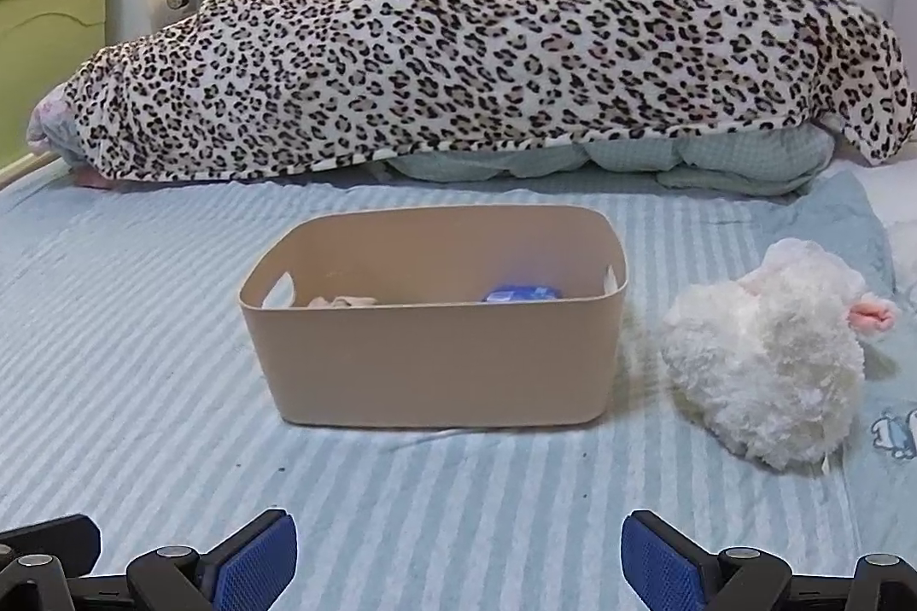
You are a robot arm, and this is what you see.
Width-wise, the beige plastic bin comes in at 11in.
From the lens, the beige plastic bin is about 18in away.
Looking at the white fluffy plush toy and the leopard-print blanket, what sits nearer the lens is the white fluffy plush toy.
